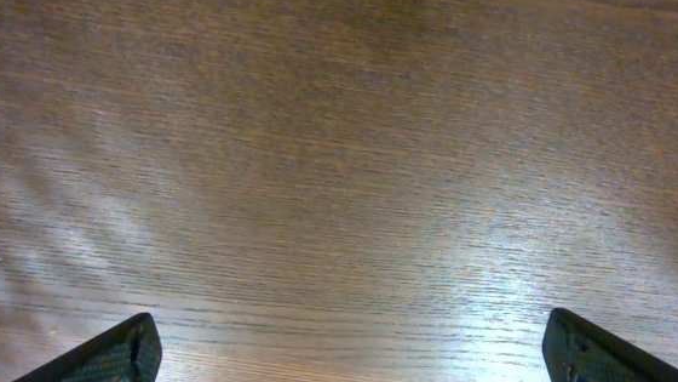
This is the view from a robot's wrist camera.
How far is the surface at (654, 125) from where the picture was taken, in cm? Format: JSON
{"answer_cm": 13.8}
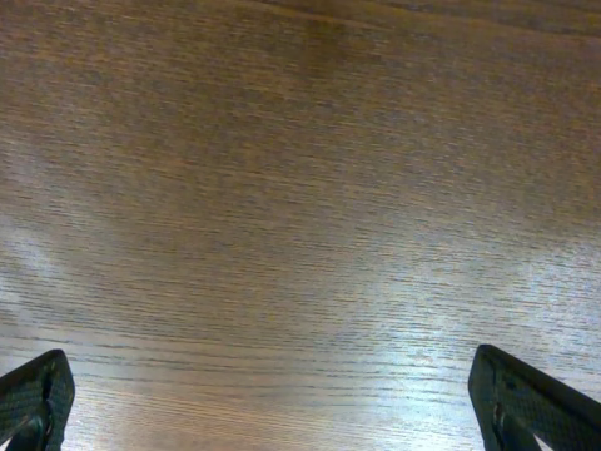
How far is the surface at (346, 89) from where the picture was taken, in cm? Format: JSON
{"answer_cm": 13.7}
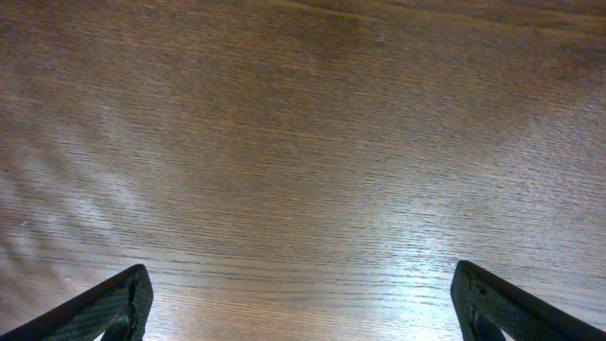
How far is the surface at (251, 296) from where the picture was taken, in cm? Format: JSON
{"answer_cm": 20.2}
